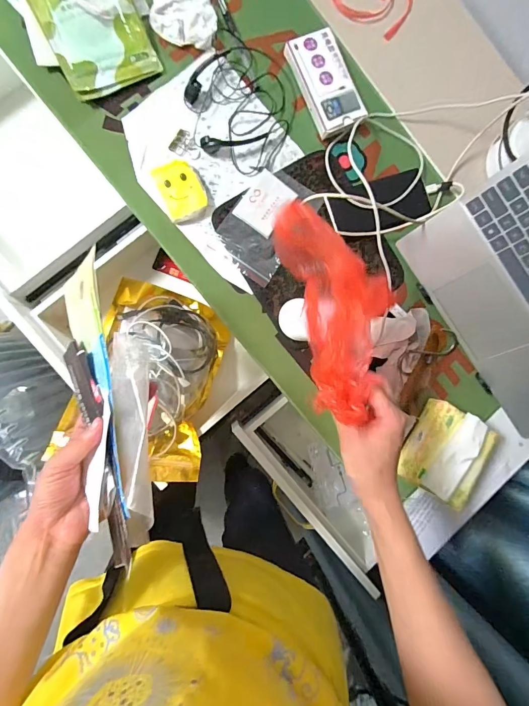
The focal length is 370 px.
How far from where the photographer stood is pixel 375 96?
554 mm

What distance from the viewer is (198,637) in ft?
0.891

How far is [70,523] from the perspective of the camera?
0.328 m

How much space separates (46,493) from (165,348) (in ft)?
0.906

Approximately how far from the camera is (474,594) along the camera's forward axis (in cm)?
68.9

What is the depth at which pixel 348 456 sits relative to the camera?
1.152ft

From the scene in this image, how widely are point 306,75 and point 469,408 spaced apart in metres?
0.542

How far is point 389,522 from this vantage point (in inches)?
13.14

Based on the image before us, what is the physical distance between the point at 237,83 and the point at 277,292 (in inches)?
11.75

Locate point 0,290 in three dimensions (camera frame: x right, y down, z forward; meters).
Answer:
(-0.368, -0.087, 0.520)

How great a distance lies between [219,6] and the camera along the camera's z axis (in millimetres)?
522

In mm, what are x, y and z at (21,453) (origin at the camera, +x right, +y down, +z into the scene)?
(-302, 124, 464)

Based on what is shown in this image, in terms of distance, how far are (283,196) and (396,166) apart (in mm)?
183

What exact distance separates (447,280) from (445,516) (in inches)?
13.51

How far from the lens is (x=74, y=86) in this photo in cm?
48.4

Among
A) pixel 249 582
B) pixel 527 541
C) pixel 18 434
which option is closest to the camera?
pixel 249 582

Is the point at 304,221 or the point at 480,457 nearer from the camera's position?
the point at 304,221

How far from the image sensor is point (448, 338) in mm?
561

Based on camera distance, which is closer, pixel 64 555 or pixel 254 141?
pixel 64 555

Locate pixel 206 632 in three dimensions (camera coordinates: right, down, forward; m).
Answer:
(-0.043, 0.209, 0.280)

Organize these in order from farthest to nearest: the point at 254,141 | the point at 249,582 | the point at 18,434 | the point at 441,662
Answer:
the point at 254,141
the point at 18,434
the point at 249,582
the point at 441,662

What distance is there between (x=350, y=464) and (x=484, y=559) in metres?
0.529

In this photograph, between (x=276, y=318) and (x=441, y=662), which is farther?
(x=276, y=318)
